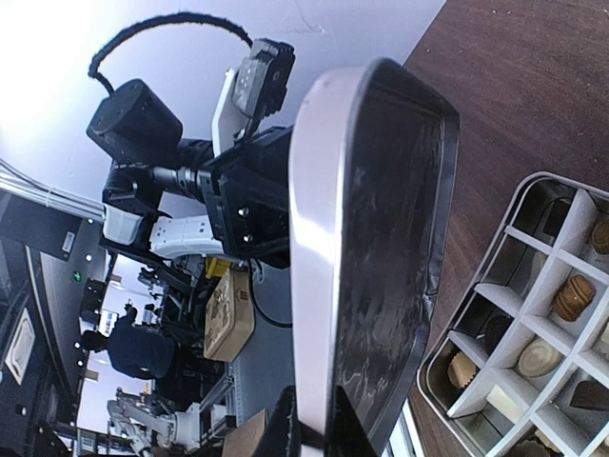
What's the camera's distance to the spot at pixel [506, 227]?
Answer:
around 19.7 centimetres
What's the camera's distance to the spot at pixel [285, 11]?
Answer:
around 43.4 centimetres
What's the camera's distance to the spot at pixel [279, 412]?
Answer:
around 7.5 centimetres
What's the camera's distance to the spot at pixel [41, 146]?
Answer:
around 48.3 centimetres
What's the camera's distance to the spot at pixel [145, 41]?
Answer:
around 41.8 centimetres
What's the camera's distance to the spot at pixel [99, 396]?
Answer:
around 235.7 centimetres
